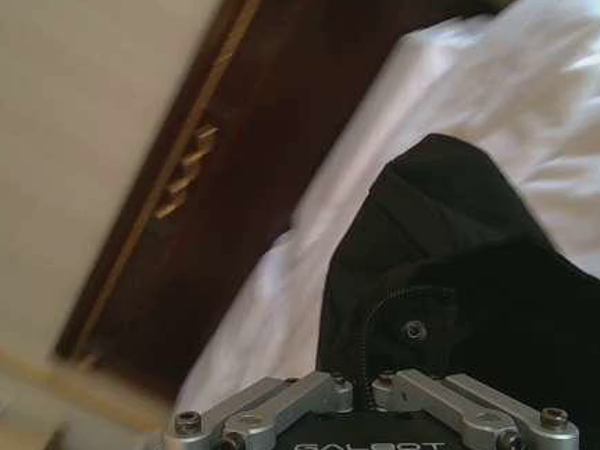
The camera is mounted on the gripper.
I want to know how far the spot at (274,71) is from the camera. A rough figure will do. It's roughly 1.7 metres from the lens.
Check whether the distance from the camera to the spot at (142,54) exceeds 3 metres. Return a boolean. false
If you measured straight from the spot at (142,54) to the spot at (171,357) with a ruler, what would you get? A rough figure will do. Close to 1.2 metres.
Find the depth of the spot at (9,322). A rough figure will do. Around 2.2 metres.
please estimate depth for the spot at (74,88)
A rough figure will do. I'd estimate 1.8 metres.
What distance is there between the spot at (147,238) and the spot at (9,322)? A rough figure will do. I get 0.7 metres.
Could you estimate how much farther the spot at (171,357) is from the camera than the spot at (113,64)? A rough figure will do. Looks like 0.5 metres.
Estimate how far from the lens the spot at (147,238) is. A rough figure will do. Approximately 2.0 metres.
